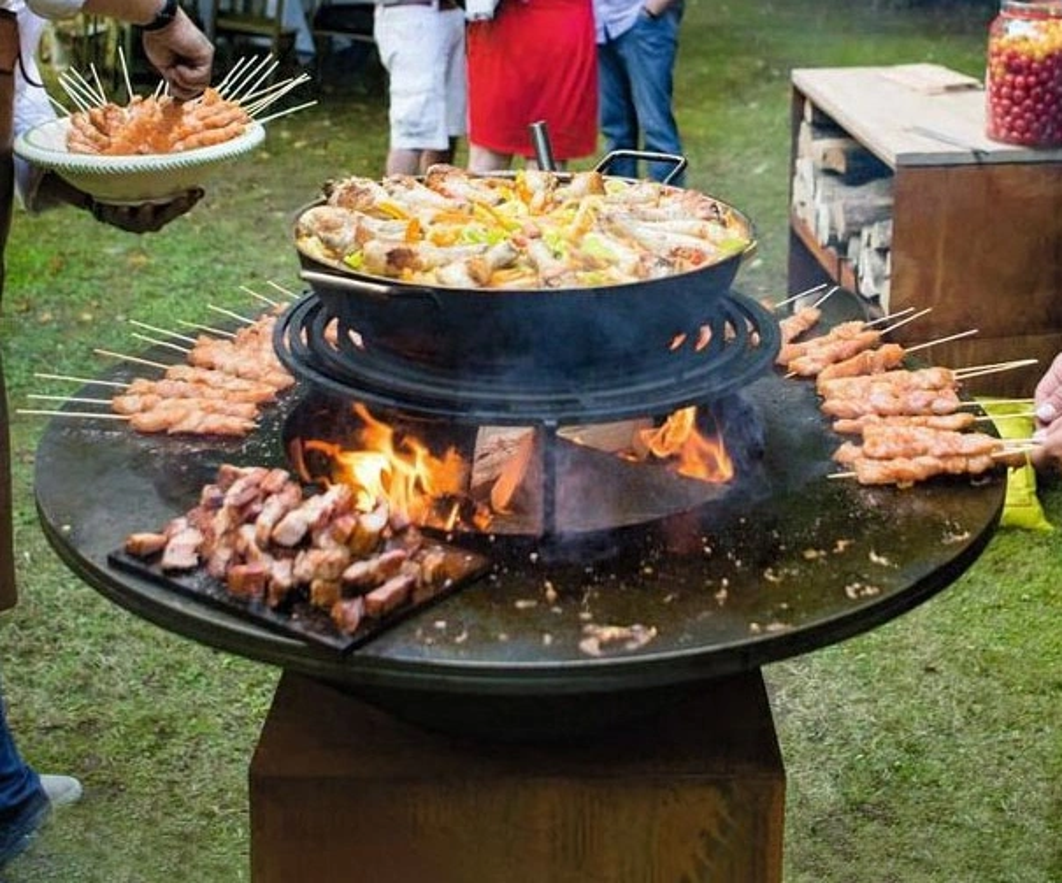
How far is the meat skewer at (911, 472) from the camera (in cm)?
274.4
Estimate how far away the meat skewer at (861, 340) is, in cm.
329.7
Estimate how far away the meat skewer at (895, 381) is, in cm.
313.5
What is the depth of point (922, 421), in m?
2.94
